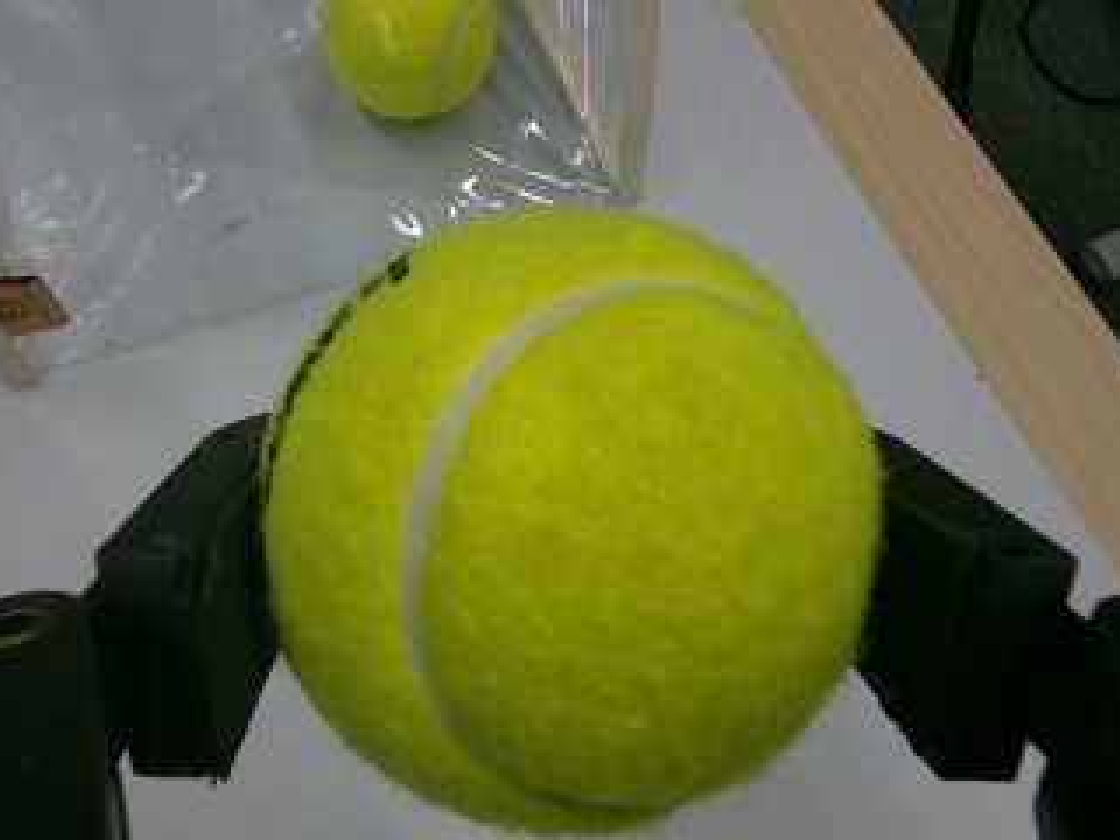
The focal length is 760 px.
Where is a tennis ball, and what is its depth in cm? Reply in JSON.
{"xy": [572, 467], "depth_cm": 6.0}
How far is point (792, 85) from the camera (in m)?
0.377
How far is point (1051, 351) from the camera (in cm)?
34.8
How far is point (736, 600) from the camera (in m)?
0.061
